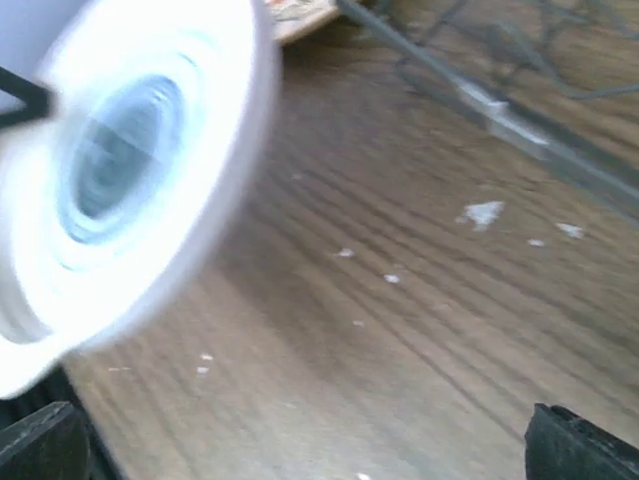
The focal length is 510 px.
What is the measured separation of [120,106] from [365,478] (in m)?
0.21

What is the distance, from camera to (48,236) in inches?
9.22

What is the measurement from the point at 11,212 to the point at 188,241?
0.15 meters

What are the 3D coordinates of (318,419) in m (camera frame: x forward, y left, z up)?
(0.268, 0.001, -0.096)

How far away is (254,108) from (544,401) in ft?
0.58

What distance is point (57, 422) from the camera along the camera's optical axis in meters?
0.08

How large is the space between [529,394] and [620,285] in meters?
0.06

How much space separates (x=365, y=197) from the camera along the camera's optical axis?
0.30 m

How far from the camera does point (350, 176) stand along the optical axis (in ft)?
1.03

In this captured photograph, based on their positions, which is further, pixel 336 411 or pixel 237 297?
pixel 237 297

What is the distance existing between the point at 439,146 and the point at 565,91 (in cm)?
6.9

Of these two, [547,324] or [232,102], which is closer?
[232,102]

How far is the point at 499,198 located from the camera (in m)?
0.27

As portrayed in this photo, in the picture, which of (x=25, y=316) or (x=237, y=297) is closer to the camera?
(x=25, y=316)

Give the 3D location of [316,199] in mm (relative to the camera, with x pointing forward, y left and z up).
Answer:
(320, 2, 25)

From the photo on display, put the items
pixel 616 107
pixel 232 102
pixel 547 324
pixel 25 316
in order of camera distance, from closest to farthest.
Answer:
pixel 232 102 < pixel 25 316 < pixel 547 324 < pixel 616 107

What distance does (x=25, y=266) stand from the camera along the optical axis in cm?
23.6

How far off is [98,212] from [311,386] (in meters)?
0.14

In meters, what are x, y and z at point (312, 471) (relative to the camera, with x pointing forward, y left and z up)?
(0.259, 0.003, -0.120)

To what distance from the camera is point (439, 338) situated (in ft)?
0.84

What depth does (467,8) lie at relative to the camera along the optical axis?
1.053 ft

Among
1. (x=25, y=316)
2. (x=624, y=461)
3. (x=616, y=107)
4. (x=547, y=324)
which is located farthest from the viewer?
(x=616, y=107)

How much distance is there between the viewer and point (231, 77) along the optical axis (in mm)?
179
